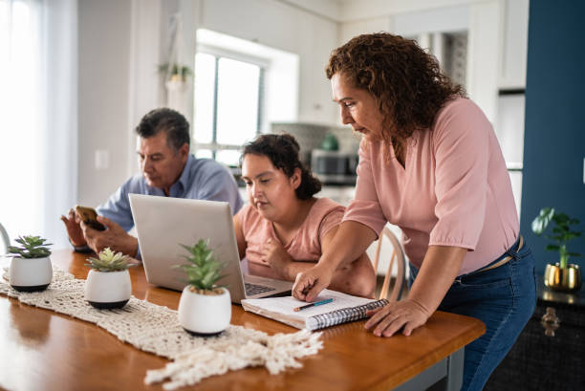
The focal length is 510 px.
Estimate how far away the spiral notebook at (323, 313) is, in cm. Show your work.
Opposite edges: (257, 314), (386, 299)
True size parallel to the image plane ≈ 28.8 cm
Size in the image = √((386 - 257)² + (314 - 299)²) = 130 px
Depth = focal length · true size / size in the image = 510 · 28.8 / 130 = 113.0 cm
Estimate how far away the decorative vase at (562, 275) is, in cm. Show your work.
Opposite edges: (543, 278), (581, 277)
True size parallel to the image plane ≈ 16.4 cm
Size in the image = √((581 - 543)² + (278 - 277)²) = 38 px
Depth = focal length · true size / size in the image = 510 · 16.4 / 38 = 220.1 cm
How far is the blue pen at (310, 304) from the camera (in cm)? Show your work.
Opposite edges: (293, 309), (333, 299)
True size parallel to the image plane ≈ 9.4 cm
Size in the image = √((333 - 293)² + (309 - 299)²) = 41 px
Depth = focal length · true size / size in the image = 510 · 9.4 / 41 = 116.9 cm
